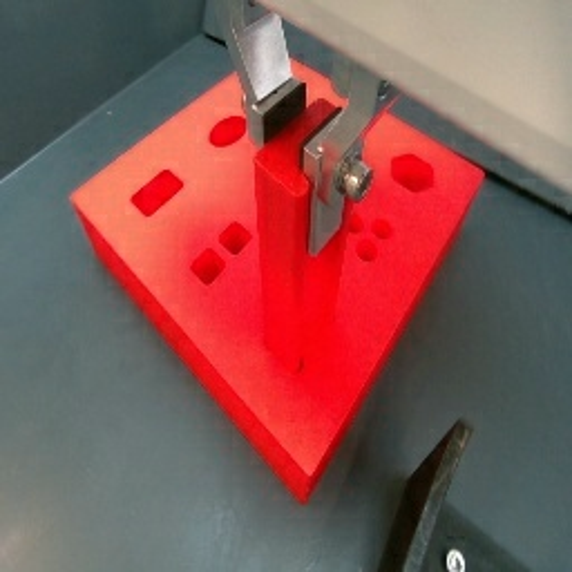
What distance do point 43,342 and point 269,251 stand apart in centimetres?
20.7

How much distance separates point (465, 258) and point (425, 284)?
2.94 inches

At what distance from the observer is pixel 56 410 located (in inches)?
9.20

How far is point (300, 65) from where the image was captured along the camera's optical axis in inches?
12.69

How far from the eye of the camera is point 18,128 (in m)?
0.340

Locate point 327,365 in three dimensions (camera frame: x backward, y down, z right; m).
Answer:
(-0.199, 0.034, 0.027)

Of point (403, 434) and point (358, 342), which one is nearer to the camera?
point (358, 342)

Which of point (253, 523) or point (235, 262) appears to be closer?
point (253, 523)

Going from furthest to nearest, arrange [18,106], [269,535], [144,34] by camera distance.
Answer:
[144,34]
[18,106]
[269,535]

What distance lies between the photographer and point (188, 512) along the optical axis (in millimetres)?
206

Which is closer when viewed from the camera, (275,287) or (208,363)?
(275,287)

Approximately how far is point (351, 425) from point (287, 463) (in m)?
0.063

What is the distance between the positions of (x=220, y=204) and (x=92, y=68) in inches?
9.72

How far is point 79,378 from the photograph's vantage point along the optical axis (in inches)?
9.62

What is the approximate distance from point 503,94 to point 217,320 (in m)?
0.175

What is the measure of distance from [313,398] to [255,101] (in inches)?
4.67

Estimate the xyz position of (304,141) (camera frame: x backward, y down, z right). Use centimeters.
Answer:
(-12.4, -3.9, 0.9)

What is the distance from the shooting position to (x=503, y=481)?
21.6 cm

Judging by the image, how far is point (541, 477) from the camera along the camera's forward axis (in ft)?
0.714

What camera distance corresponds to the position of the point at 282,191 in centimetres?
12.3

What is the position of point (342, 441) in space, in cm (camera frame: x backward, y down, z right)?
(-22.7, 7.6, 4.1)

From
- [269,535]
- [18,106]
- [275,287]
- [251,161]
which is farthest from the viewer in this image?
[18,106]

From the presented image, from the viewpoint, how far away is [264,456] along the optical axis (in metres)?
0.216
